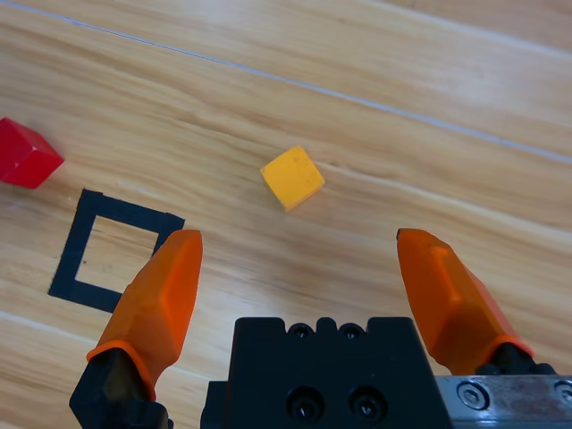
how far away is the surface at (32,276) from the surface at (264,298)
21.6 centimetres
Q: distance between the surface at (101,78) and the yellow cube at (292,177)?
21.6 centimetres
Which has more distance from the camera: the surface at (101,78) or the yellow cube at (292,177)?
The surface at (101,78)
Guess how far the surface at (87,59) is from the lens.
33.7 centimetres
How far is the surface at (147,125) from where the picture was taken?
33.1 centimetres
